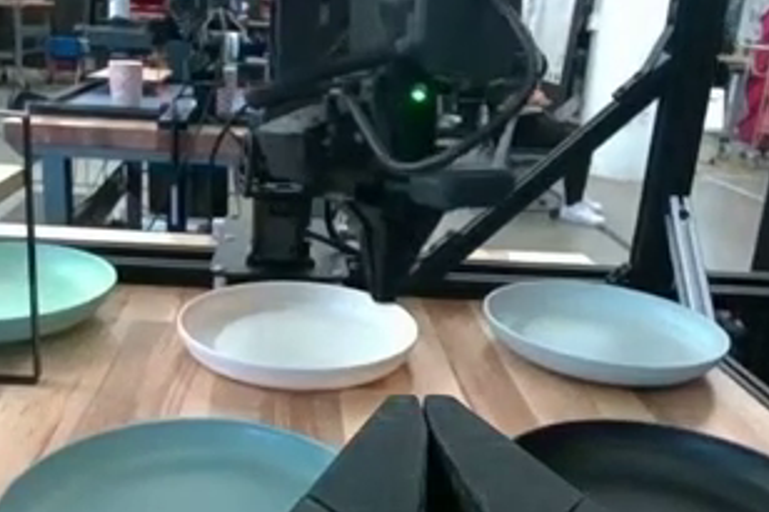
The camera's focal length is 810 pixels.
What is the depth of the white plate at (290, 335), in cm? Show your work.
Real size: about 18.0 cm
Edges: (181, 337), (415, 337)
Size in the image = 415 - 181 = 234 px
Distance from the camera = focal length * real size / size in the image = 810 * 18.0 / 234 = 62.3 cm
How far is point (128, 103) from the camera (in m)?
1.986
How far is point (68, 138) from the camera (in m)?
1.764
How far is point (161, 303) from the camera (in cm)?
71.7
